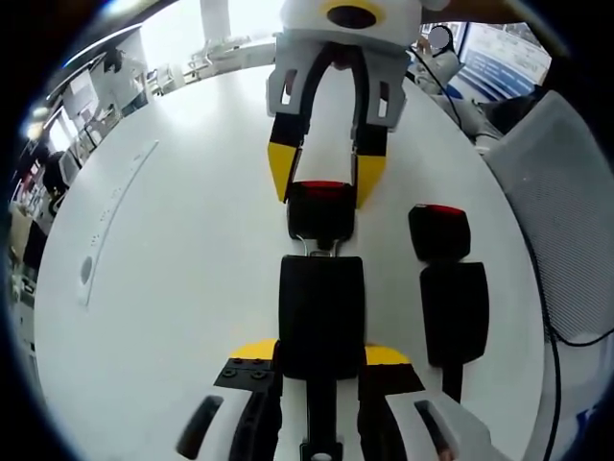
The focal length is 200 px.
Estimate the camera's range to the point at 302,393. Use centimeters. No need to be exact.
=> 11
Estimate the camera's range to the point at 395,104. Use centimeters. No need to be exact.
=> 11
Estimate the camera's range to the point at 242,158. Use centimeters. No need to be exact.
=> 20
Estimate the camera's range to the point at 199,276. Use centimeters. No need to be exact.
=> 14
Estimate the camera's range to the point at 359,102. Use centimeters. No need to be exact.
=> 12
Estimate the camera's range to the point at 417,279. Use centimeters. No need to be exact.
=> 15
